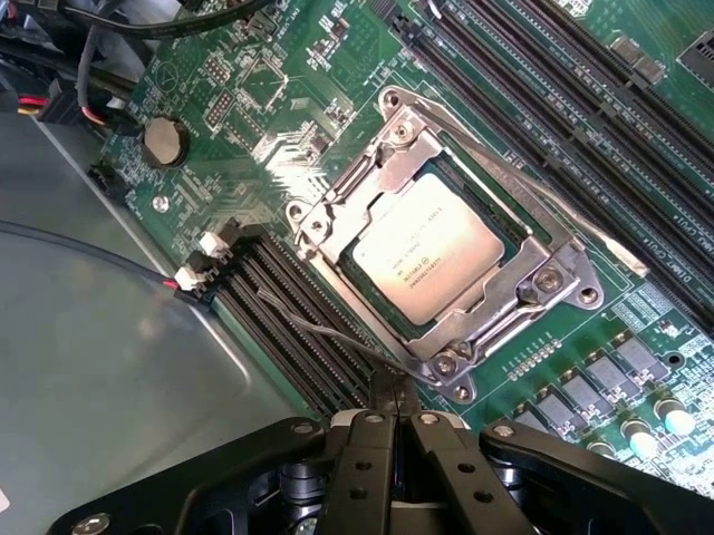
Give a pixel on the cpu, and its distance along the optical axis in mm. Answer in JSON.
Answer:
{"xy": [427, 249], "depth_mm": 152}

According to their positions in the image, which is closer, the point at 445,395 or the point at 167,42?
the point at 445,395

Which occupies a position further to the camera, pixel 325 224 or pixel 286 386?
pixel 286 386

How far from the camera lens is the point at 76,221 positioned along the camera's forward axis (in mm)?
185

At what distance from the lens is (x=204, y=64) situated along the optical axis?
7.13 inches

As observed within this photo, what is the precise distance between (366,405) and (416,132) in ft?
0.348

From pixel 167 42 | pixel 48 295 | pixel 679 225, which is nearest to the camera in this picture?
pixel 679 225

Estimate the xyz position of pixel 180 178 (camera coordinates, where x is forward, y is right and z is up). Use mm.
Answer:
(195, -79, 42)

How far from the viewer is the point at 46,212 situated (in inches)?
6.94

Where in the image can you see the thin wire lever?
[335,336]

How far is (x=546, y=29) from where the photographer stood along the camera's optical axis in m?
0.133

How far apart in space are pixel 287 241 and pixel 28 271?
3.62 inches

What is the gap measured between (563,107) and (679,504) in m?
0.109

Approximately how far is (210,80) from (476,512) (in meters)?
0.181

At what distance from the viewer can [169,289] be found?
0.637ft

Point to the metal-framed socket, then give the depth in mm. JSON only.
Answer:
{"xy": [533, 278], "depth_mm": 143}

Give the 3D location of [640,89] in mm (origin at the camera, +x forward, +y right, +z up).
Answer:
(127, 83, 53)

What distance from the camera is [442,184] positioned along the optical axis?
147 millimetres

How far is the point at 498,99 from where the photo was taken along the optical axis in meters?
0.141

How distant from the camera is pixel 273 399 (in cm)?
19.0
